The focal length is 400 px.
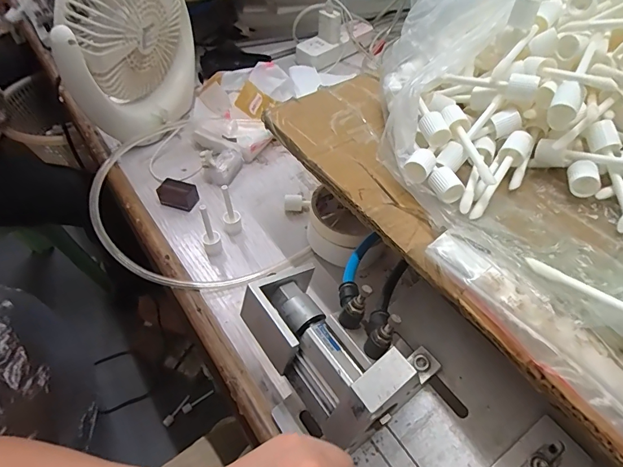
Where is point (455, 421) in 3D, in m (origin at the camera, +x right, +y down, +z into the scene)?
(0.100, 0.130, 0.271)

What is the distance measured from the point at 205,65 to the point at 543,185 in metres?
0.583

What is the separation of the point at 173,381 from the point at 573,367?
1030 mm

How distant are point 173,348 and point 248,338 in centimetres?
78.2

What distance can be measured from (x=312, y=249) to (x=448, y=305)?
16.7 cm

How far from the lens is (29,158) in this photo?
0.831m

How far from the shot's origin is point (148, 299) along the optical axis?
42.08 inches

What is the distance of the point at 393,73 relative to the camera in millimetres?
337

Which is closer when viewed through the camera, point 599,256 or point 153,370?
point 599,256

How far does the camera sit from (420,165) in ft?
0.906

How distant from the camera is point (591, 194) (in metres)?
0.265

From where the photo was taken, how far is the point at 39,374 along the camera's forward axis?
63.7 centimetres

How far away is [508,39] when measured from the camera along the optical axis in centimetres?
30.6

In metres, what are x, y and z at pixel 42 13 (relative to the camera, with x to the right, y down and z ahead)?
(-0.478, -0.392, 0.736)

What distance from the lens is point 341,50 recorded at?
2.240 ft

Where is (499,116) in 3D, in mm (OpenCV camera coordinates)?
(144, -89, 296)

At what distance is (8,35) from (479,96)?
1.586 meters

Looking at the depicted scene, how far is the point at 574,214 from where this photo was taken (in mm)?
267

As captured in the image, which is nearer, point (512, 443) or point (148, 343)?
point (512, 443)

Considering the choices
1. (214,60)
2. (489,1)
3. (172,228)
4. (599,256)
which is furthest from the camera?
(214,60)

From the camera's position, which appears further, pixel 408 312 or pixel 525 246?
pixel 408 312

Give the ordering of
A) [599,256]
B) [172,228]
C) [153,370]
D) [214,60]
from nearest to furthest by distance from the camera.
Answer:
[599,256]
[172,228]
[214,60]
[153,370]

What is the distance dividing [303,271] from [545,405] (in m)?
0.193
